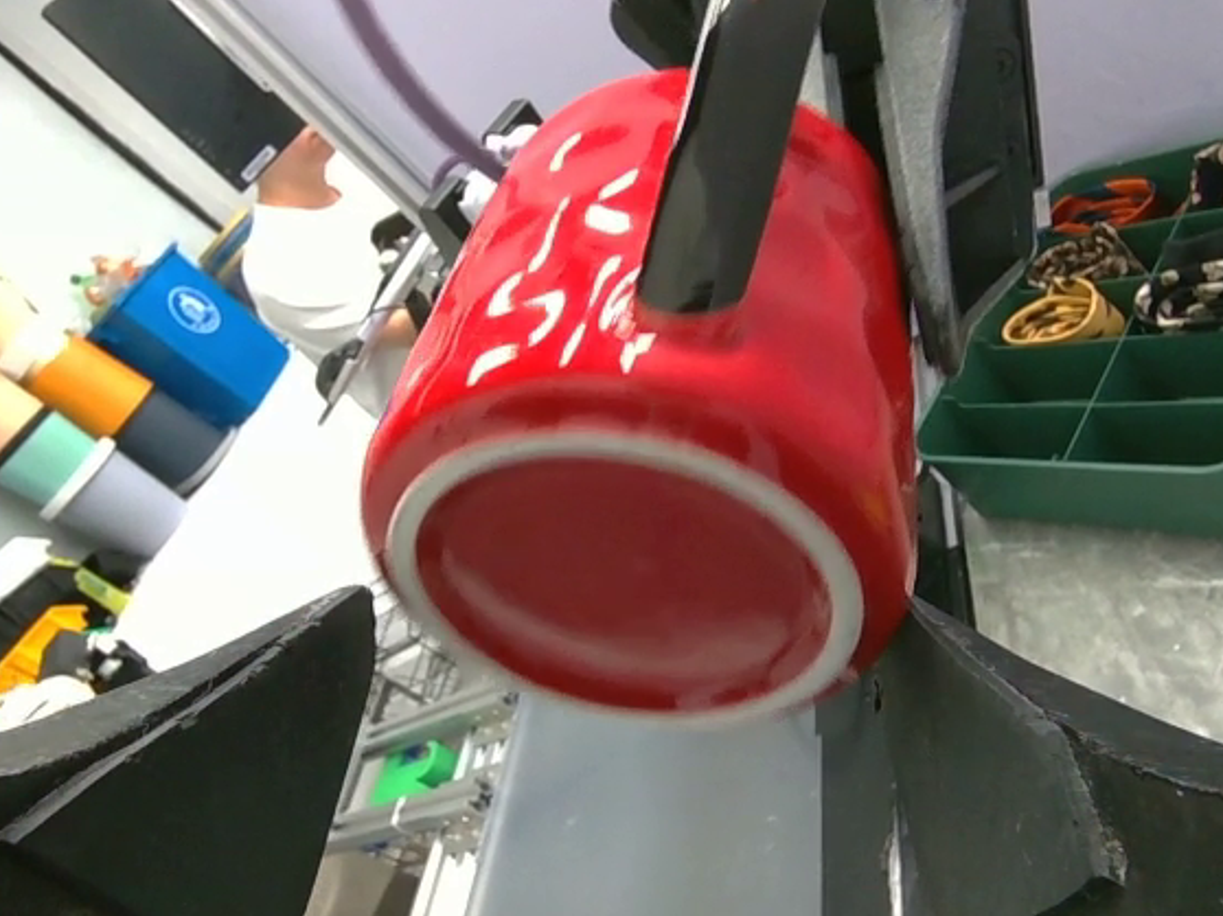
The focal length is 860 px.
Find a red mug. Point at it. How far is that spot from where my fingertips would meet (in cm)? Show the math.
Where the fingertips would meet: at (618, 602), depth ≈ 14.9 cm
Red mug: at (641, 487), depth ≈ 10.8 cm
Forward = object depth - fingertip depth = 10.8 - 14.9 = -4.1 cm
Right of the fingertips ≈ 0.4 cm
Down from the fingertips ≈ -1.9 cm
Distance = √(forward² + right² + down²) = √((-4.1)² + 0.4² + (-1.9)²) = 4.5 cm
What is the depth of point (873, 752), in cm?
59.6
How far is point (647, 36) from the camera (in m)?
0.28
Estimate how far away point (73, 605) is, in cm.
194.6
